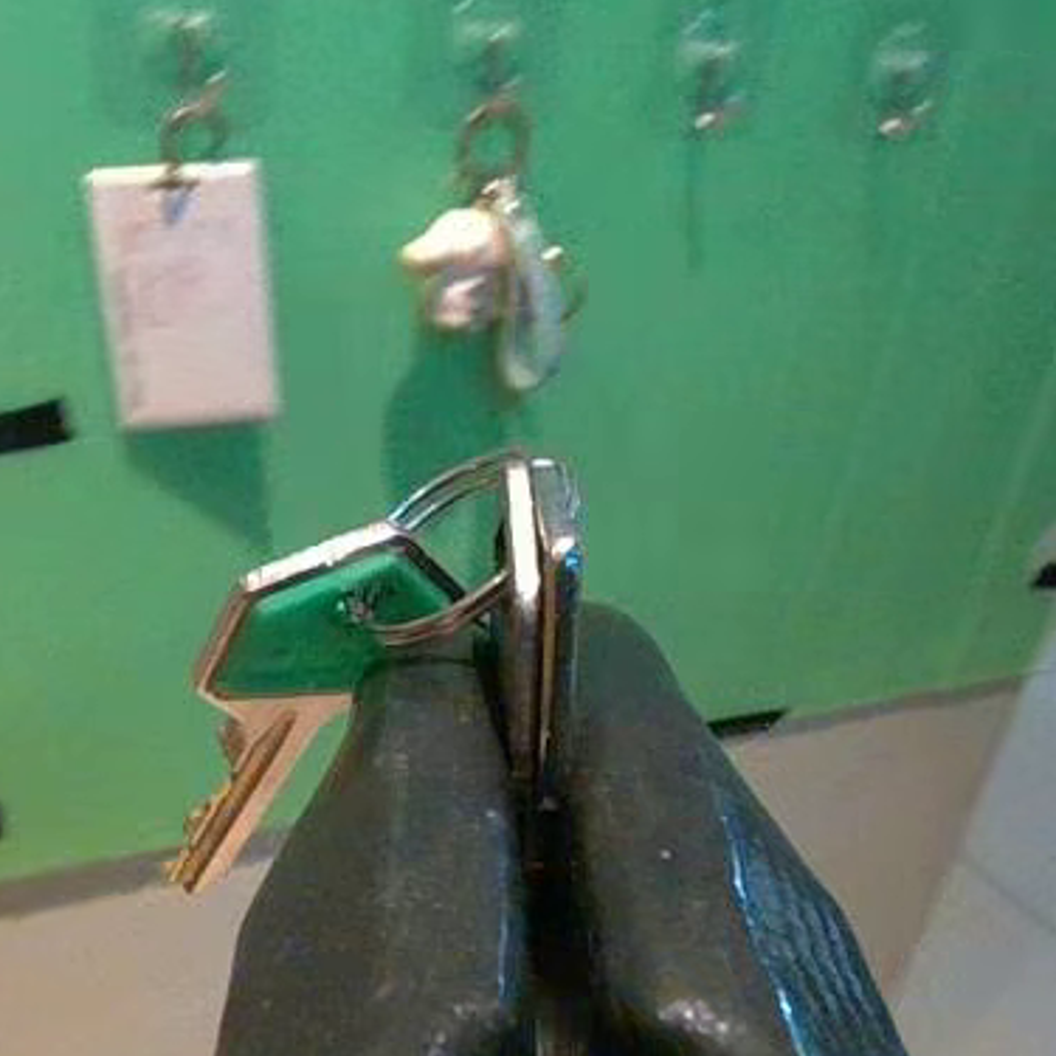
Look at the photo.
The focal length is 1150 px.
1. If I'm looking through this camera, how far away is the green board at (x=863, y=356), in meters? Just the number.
0.433
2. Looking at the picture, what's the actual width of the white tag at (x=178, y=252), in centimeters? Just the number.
4.5
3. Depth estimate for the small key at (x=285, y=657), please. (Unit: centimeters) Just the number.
9.5
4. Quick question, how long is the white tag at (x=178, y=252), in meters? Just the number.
0.064
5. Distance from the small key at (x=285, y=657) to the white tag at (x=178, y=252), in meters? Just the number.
0.231
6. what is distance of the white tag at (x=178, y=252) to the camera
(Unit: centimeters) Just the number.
30.3
